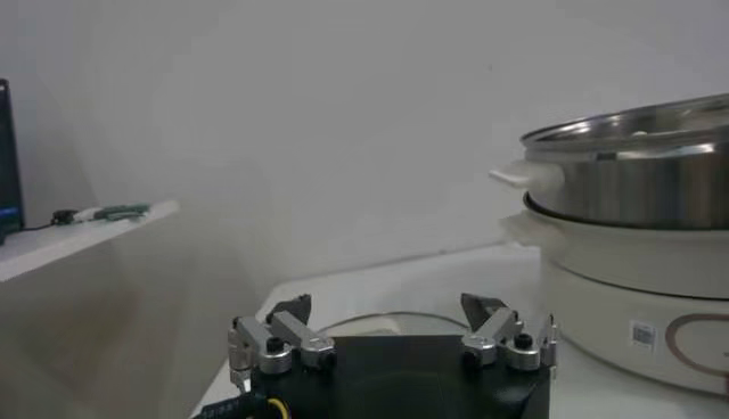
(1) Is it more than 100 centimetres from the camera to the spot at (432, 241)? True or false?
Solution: False.
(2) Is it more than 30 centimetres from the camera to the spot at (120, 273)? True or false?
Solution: True.
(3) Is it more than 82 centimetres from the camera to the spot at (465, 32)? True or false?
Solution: False.
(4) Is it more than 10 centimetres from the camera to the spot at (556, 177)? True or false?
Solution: True.
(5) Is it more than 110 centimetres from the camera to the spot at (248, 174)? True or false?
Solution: False.
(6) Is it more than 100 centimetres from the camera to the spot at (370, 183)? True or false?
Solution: False.
